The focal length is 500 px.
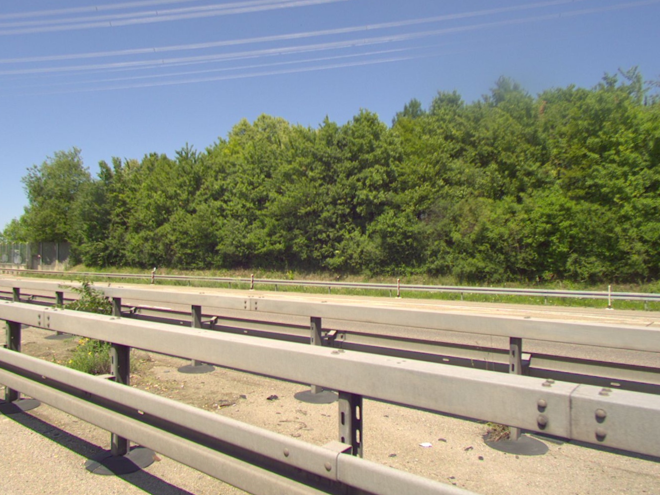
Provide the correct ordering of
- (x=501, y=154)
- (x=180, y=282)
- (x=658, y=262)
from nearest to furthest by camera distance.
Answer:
(x=658, y=262), (x=501, y=154), (x=180, y=282)

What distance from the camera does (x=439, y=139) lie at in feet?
121

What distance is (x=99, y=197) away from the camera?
1869 inches

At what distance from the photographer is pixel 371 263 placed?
3496 centimetres

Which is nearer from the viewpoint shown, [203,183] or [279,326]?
[279,326]

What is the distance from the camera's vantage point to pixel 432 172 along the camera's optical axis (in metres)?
34.6

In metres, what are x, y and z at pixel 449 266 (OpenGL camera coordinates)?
(7.60, -1.22, -33.27)

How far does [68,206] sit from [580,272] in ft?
166

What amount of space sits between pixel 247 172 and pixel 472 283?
19.7 m

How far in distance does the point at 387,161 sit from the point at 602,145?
505 inches

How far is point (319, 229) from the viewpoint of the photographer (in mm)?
36009

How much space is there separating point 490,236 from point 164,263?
28.5 meters

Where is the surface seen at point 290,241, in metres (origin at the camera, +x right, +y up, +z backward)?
(-3.20, 0.43, -39.46)

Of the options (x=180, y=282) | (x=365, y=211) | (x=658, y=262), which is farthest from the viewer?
(x=180, y=282)

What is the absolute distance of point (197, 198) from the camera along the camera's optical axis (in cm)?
4425

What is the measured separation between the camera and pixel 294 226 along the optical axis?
123 ft

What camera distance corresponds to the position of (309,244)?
36.9 m

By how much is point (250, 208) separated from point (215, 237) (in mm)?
4109

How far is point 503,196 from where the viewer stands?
115ft

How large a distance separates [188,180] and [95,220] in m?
11.5

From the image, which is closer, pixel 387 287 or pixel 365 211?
pixel 387 287

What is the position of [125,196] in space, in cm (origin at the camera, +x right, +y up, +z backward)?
(-2052, 499, -4828)

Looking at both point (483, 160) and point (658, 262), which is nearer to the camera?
point (658, 262)
